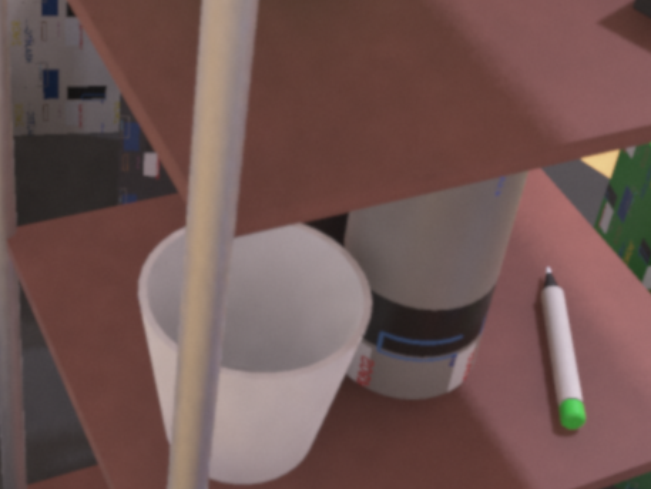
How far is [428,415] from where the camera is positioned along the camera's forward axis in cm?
58.5

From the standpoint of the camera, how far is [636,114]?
0.423 m

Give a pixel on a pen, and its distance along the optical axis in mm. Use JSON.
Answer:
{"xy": [561, 354], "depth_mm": 608}

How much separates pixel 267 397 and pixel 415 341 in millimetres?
89

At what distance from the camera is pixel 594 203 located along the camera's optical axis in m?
1.042

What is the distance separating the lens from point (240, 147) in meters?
0.340

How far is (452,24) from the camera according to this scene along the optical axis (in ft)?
1.472

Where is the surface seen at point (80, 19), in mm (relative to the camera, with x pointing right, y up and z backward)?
(-80, 73, -436)

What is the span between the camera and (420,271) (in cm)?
53.2

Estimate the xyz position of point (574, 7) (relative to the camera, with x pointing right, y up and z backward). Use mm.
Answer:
(87, 83, -467)

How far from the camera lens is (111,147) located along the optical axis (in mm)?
1020

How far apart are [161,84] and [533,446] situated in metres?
0.261

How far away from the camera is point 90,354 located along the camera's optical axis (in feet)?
1.927

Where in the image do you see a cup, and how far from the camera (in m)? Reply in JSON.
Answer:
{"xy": [265, 331], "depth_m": 0.576}
